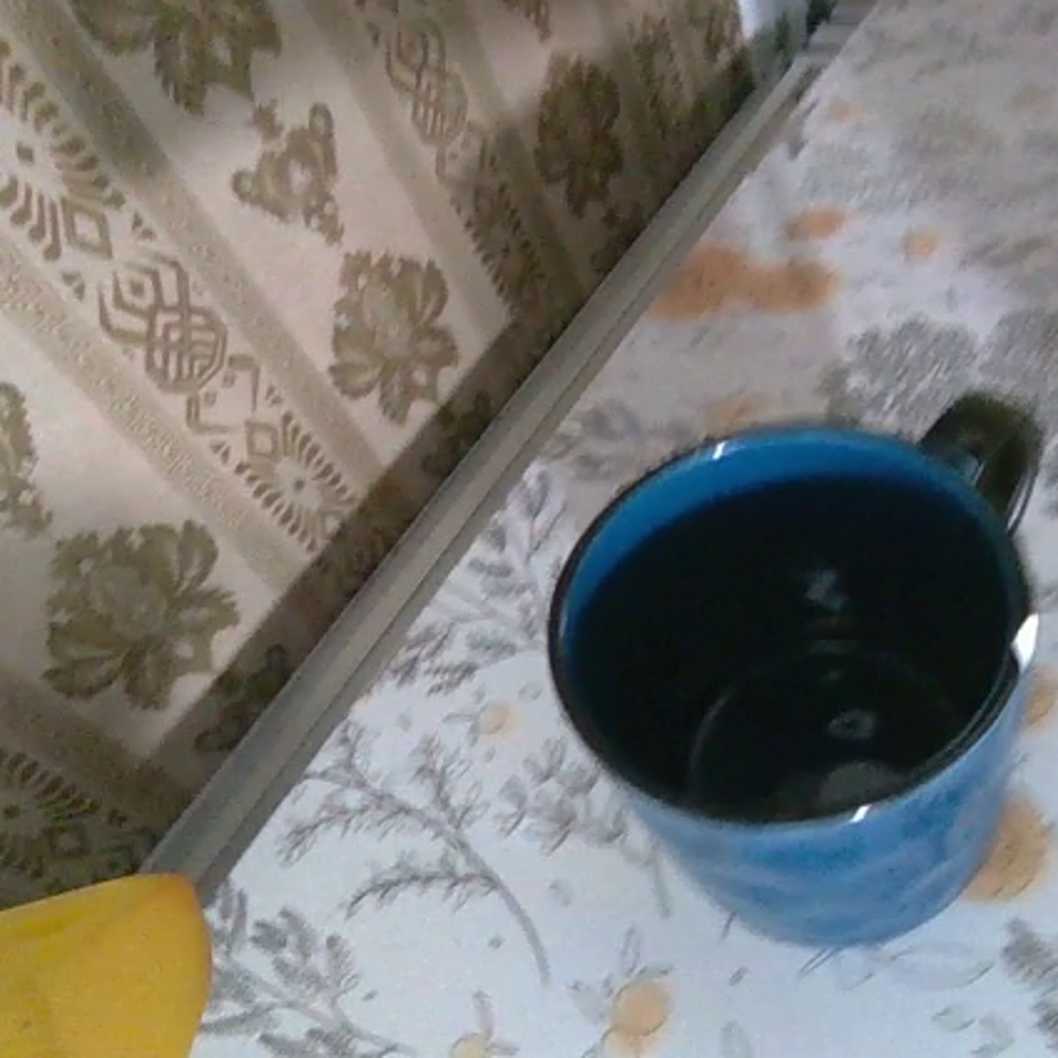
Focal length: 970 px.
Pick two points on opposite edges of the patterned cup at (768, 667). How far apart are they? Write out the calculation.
Real size: about 8.4 cm
Edge pixels: (550, 664), (1028, 671)
Apparent size = sqrt((1028 - 550)^2 + (671 - 664)^2) = 478 px
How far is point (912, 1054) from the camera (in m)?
0.203
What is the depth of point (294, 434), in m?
0.353
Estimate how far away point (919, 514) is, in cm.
19.5
